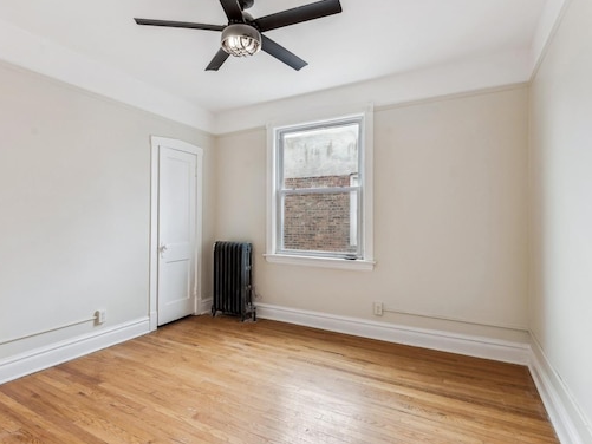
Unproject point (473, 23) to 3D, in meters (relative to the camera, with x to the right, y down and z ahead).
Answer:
(1.33, -1.50, 2.54)

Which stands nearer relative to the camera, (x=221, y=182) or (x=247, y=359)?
(x=247, y=359)

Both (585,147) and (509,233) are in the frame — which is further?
(509,233)

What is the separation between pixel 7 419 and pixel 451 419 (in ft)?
8.99

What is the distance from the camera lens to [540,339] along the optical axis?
258cm

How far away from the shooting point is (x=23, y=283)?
8.06 feet

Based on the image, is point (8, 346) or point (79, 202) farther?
point (79, 202)

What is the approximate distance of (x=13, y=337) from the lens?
2.40 m

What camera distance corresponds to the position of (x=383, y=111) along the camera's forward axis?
3465mm

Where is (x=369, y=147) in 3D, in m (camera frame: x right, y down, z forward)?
(0.77, -0.80, 3.51)

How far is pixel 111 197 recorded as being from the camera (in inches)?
123

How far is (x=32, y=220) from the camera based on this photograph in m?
2.51

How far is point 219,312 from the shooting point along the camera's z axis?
429 centimetres

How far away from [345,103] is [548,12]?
69.8 inches

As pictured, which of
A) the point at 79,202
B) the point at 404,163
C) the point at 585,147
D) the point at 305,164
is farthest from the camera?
the point at 305,164

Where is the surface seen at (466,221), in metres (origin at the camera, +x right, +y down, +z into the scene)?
(1.58, -0.01, 3.14)

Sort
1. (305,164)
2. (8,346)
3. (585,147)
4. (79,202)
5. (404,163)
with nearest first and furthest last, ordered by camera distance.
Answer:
(585,147)
(8,346)
(79,202)
(404,163)
(305,164)

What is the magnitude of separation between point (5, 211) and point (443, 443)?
3335 millimetres

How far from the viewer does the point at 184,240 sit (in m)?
4.03

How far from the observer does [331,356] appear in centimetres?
302

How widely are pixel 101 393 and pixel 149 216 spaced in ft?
6.08

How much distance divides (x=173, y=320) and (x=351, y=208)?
8.25 ft

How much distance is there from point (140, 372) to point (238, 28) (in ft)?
8.73
